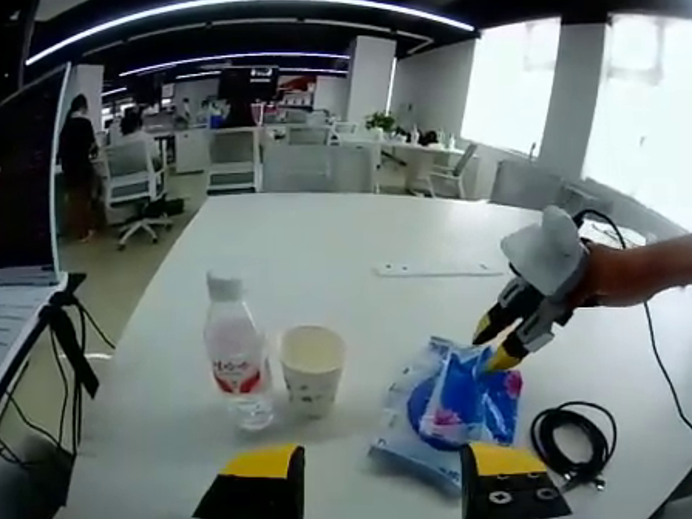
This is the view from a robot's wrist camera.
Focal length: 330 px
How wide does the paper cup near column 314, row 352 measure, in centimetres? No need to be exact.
5 centimetres

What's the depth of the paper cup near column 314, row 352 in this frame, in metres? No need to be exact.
0.34 metres

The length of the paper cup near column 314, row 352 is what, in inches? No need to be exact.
4 inches

